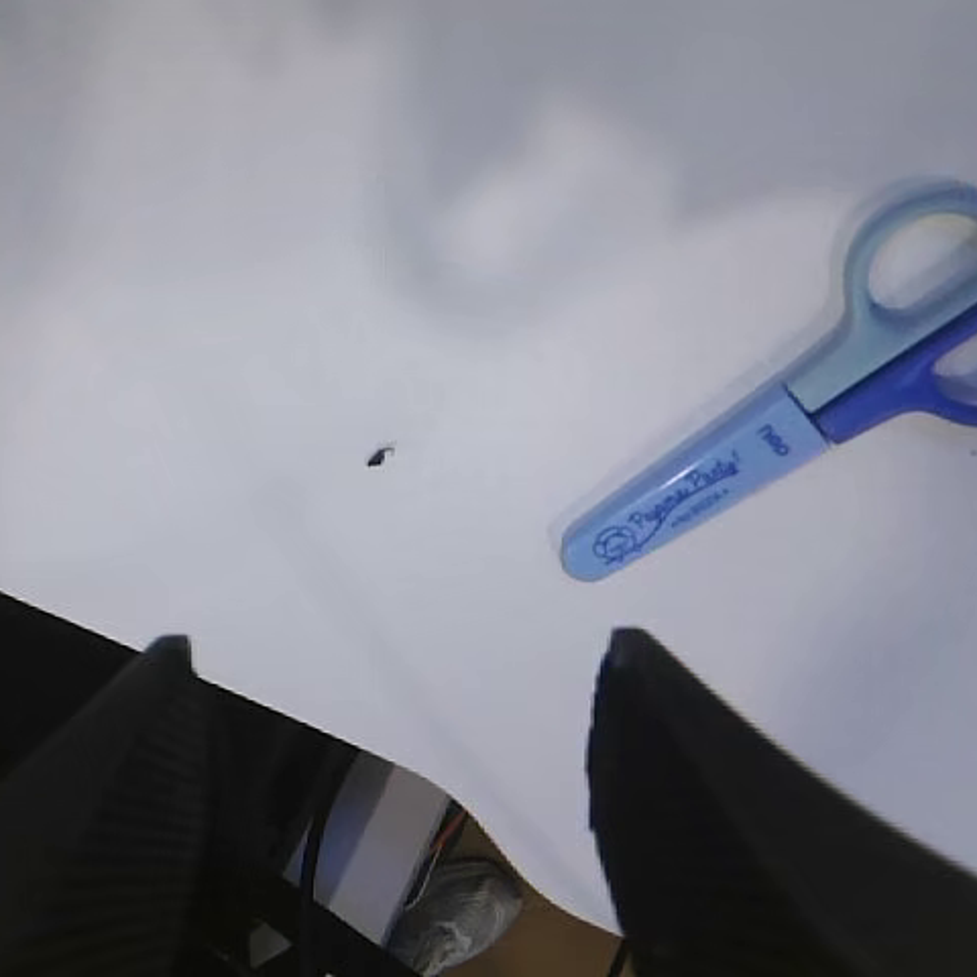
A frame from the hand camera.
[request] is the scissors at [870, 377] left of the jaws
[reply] no
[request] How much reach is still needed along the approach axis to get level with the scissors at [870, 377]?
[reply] It's 10.1 cm.
